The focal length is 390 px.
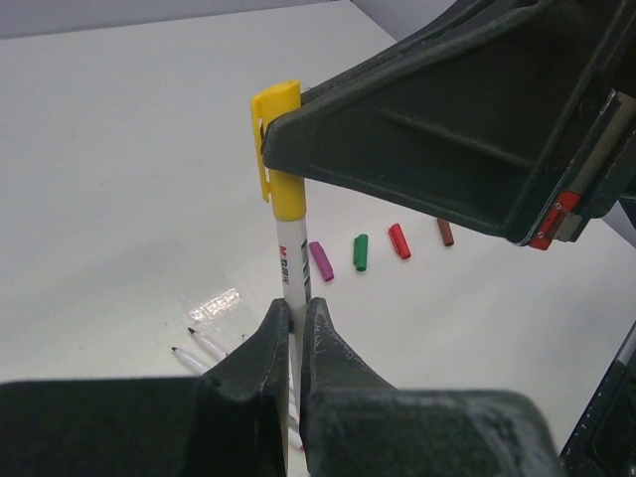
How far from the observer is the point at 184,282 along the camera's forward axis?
1.111ft

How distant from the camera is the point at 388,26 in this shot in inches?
29.56

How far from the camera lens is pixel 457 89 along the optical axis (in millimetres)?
109

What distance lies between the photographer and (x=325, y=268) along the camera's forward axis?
0.38m

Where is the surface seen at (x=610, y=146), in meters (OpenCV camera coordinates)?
(0.082, -0.027, 0.109)

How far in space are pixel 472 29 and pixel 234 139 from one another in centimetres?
38.5

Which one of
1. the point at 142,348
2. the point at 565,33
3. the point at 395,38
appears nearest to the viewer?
the point at 565,33

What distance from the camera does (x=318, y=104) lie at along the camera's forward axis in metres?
0.11

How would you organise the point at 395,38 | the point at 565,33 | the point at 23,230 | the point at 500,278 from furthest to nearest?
the point at 395,38 → the point at 500,278 → the point at 23,230 → the point at 565,33

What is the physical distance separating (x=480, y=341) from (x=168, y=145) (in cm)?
39.0

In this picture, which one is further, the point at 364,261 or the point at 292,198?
the point at 364,261

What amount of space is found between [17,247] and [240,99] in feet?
0.98

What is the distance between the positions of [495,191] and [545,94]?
0.100 ft

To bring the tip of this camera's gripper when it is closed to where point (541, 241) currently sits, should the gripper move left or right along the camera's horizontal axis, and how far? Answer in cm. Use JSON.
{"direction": "right", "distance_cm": 7.7}

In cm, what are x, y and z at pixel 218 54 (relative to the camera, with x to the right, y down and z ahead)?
(-14.7, -26.4, 53.9)

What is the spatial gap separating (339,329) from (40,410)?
33.1 centimetres

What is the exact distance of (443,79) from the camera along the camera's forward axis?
0.354 feet

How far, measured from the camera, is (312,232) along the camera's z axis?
41.0 centimetres

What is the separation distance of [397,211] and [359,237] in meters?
0.08

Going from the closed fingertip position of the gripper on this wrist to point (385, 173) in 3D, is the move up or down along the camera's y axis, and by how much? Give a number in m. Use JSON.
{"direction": "up", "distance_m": 0.046}

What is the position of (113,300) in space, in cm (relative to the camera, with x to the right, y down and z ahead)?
(-17.1, 4.8, 31.4)

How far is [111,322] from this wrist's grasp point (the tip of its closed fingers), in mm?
226

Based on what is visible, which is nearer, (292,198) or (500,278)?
(292,198)

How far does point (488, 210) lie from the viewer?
0.12 metres

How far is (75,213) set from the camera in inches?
13.65

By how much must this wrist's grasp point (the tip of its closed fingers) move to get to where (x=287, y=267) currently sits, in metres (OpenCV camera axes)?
(-0.004, -0.016, -0.019)

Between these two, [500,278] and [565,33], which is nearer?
[565,33]
